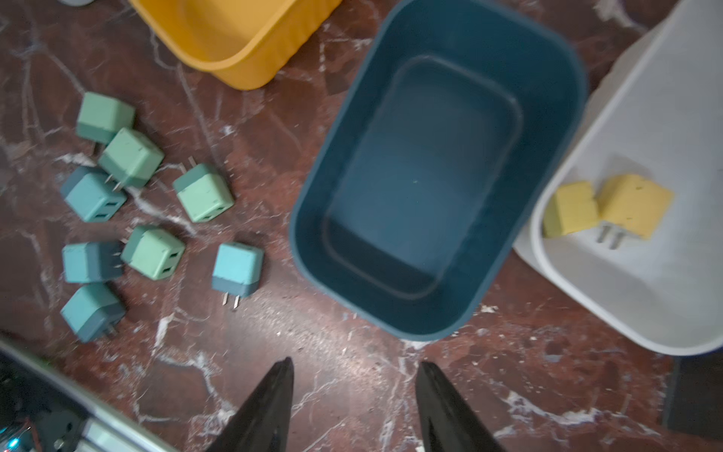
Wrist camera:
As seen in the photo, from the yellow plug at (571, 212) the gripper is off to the left.
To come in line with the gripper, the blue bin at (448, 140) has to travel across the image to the left.
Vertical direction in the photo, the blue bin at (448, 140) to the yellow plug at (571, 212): down.
